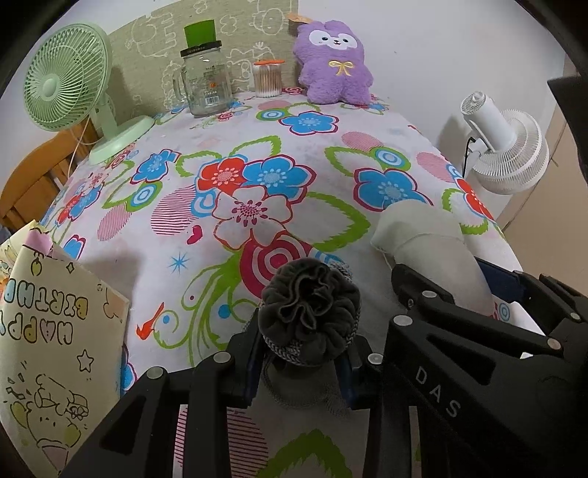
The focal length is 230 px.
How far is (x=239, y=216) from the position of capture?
0.566 feet

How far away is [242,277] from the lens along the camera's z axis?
143 millimetres

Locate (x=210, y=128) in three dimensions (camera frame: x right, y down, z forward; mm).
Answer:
(-128, -191, 280)

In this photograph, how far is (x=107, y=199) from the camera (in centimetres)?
20.6

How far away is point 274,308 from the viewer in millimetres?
75

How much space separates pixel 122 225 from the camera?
0.176 m

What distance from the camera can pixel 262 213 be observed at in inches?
6.86

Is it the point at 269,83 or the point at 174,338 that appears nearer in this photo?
the point at 174,338

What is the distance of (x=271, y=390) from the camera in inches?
4.11

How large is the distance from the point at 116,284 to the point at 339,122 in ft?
1.067

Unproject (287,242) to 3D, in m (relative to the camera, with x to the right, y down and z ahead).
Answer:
(-0.006, -0.010, 0.157)

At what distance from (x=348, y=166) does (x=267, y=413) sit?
0.215 m

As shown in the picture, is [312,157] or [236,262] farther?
[312,157]

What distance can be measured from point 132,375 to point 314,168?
22.8 centimetres

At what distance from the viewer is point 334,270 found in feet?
0.277

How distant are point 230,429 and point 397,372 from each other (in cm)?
9.2

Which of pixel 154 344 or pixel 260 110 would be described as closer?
pixel 154 344

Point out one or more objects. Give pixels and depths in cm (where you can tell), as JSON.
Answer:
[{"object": "green desk fan", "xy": [70, 92]}, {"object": "dark grey rolled sock", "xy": [308, 313], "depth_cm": 7.3}, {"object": "green lid", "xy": [201, 34]}, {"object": "cotton-swab pot", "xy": [268, 77], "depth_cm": 32.2}]
